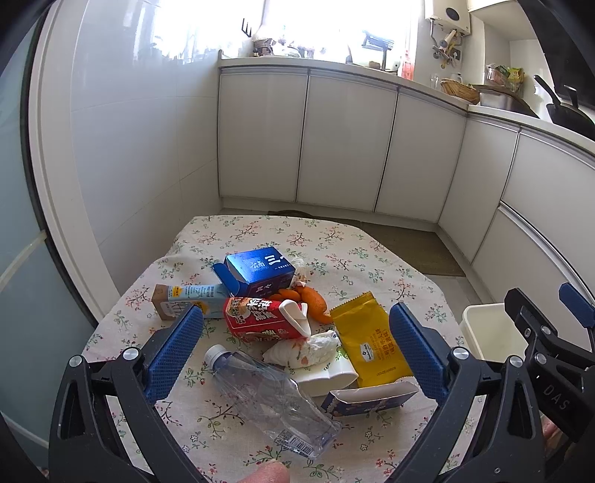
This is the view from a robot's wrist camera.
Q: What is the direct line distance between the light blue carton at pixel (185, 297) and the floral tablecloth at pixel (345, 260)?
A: Around 32 cm.
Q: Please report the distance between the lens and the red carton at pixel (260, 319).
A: Around 24 cm.
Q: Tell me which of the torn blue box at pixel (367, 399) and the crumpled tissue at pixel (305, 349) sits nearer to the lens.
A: The torn blue box.
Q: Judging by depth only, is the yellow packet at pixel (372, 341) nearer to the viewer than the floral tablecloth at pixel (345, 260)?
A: Yes.
